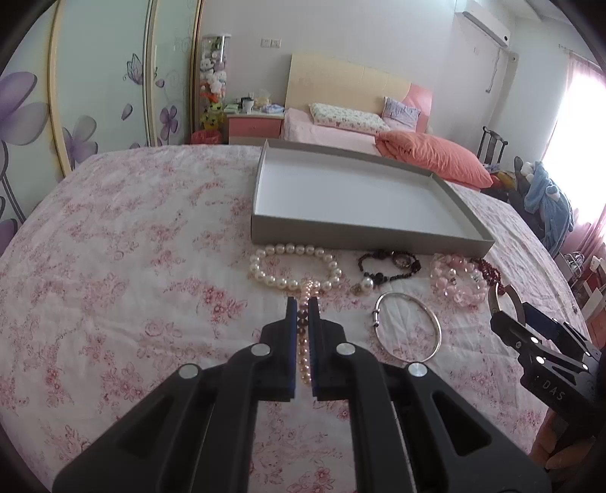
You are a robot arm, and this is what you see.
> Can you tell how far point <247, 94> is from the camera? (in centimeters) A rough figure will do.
176 cm
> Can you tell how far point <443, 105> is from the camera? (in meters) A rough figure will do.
1.89 m
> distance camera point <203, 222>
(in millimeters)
231 mm
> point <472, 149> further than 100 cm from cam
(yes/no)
yes
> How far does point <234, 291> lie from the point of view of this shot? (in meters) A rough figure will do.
0.18 m
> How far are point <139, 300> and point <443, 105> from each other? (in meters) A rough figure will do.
2.94 m
